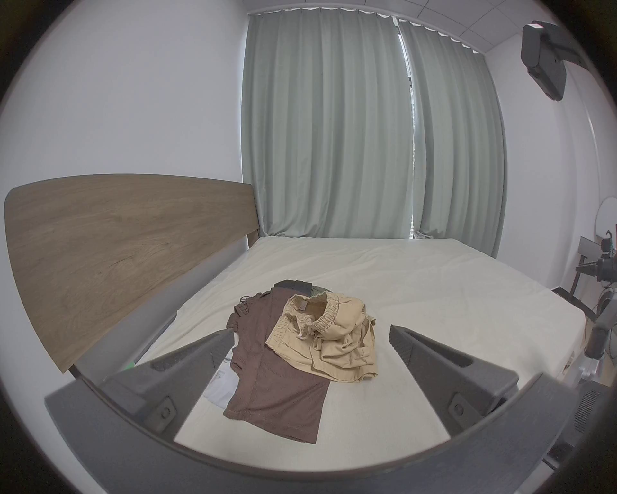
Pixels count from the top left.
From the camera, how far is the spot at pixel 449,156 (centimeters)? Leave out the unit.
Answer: 115.1
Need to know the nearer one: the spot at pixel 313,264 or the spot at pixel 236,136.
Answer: spot at pixel 313,264
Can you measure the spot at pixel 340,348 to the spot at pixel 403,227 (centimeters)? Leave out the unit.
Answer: 144.3
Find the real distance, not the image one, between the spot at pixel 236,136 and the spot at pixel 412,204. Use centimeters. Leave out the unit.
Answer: 164.8
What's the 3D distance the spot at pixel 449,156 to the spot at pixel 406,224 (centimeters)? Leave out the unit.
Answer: 80.5
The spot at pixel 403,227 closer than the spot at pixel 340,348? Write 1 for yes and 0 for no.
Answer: 0
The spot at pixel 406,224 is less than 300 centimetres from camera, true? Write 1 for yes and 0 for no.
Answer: 1
